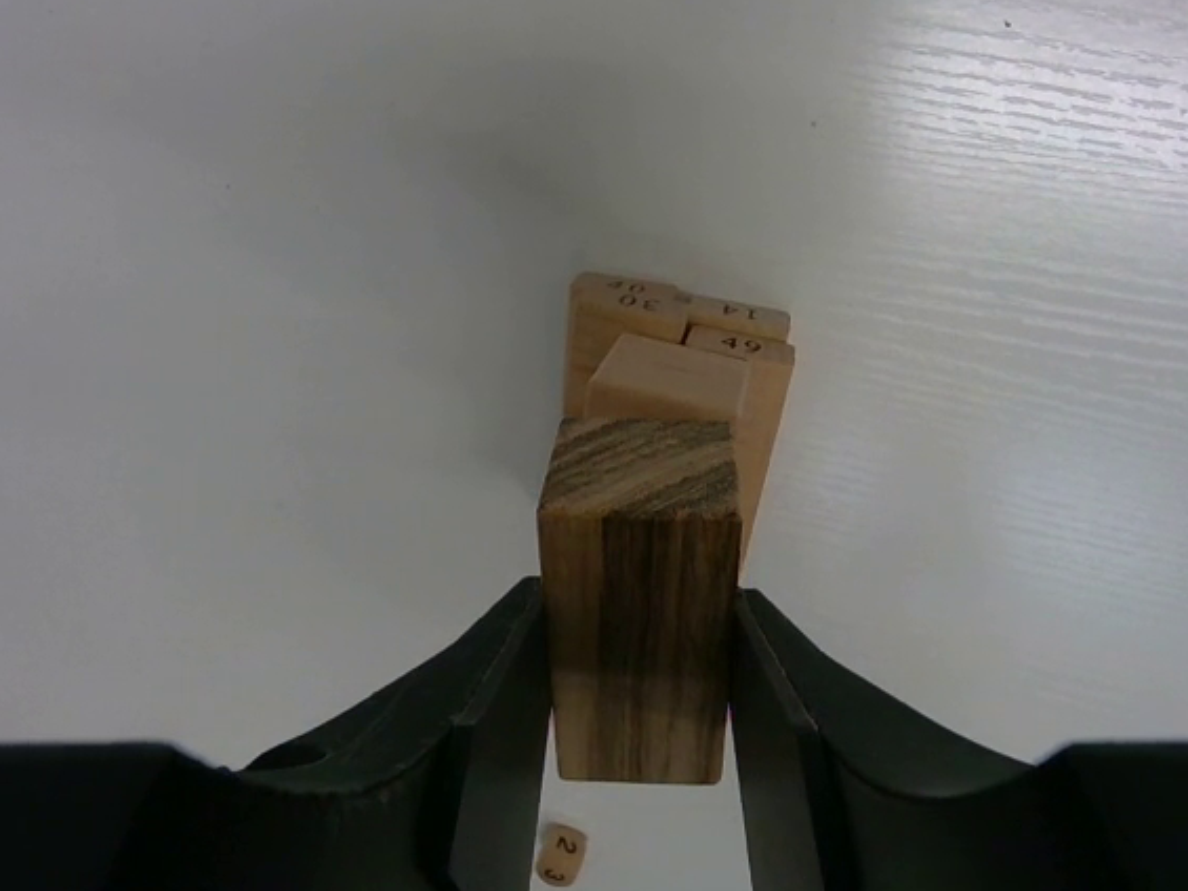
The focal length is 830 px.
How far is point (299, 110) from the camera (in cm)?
20.1
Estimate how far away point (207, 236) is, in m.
0.222
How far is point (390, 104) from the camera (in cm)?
19.7
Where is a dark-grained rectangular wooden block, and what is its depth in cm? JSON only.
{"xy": [638, 513], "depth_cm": 11.9}
